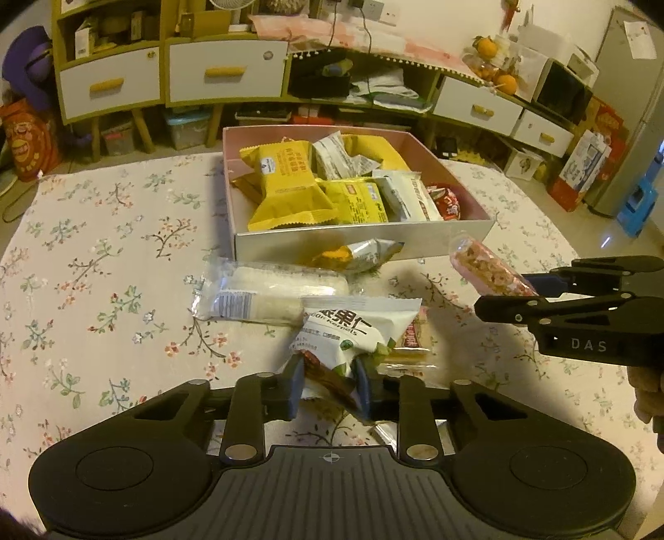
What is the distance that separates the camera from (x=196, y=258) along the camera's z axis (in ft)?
0.814

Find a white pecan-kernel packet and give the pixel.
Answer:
(357,328)

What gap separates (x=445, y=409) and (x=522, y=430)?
0.098 ft

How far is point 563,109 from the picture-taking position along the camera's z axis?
3.394 ft

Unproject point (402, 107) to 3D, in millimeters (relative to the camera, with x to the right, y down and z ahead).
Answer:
(250, -645, 964)

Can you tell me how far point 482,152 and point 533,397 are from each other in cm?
157.2

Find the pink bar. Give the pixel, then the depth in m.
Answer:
[486,266], 0.198 m

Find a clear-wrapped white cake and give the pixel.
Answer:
(266, 291)

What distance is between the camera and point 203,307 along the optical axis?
8.47 inches

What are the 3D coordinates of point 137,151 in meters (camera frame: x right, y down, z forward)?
(-0.719, -0.497, 0.890)

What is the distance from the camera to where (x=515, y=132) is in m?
1.126

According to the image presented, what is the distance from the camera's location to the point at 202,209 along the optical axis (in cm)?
28.8

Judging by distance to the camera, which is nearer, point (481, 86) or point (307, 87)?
point (307, 87)

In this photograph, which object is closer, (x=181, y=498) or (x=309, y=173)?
(x=181, y=498)

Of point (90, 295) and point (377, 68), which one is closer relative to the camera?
point (90, 295)

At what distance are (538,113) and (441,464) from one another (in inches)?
63.52

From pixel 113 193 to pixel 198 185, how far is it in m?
0.107

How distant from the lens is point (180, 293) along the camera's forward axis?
0.223m

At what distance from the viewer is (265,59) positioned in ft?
2.444

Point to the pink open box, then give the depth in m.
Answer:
(332, 241), 0.232 m

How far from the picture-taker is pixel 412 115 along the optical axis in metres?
1.023
